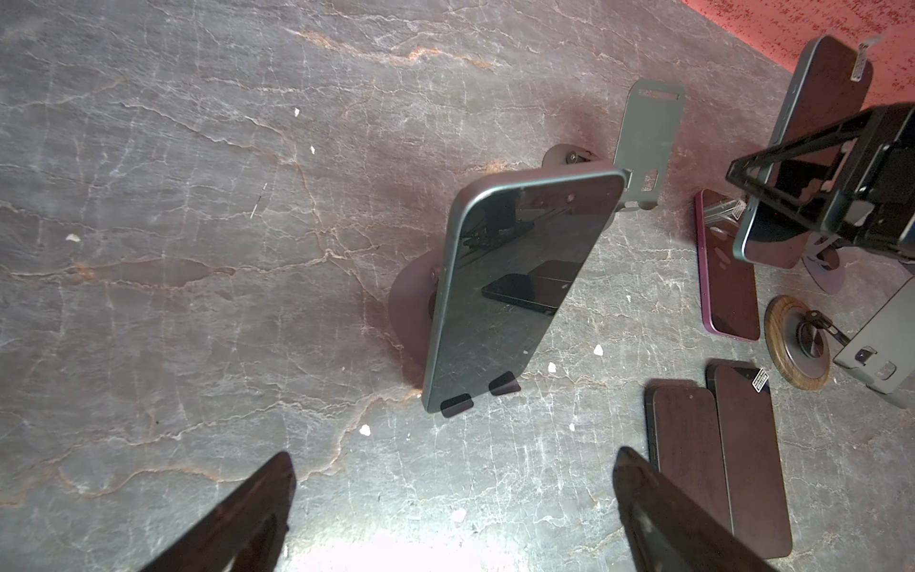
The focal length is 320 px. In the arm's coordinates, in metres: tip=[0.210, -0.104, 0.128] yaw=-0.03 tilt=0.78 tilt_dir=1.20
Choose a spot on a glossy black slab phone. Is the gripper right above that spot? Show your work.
Glossy black slab phone: at (816, 94)
Going straight down, the gripper lands at: (390, 420)
Offset right in the picture ~ 0.274 m
Offset up in the picture ~ 0.203 m
Picture right, in the arm's axes = (cos(yaw), sin(yaw)) = (cos(-0.03), sin(-0.03)) = (1.000, -0.030)
Picture up, in the arm's axes = (-sin(yaw), cos(yaw)) = (0.030, 1.000)
Move = offset right * picture right + offset up * picture up = 0.274 * (1.000, -0.030) + 0.203 * (0.030, 1.000) = (0.280, 0.195) m
New position = tip + move = (0.210, -0.104) + (0.280, 0.195) = (0.490, 0.091) m
Length of the move = sqrt(0.280**2 + 0.195**2) = 0.341 m
Lined up (within 0.02 m)? 0.341 >= 0.02, so no
